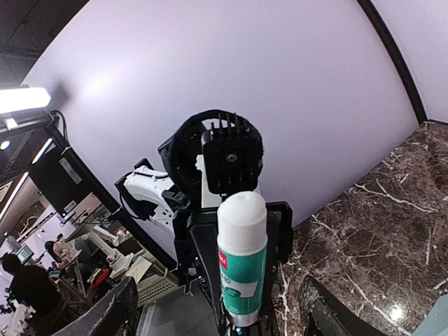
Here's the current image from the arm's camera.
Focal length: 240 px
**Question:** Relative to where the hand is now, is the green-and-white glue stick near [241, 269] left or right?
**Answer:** right

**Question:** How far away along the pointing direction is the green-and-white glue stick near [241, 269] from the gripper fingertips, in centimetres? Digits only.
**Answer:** 1.1

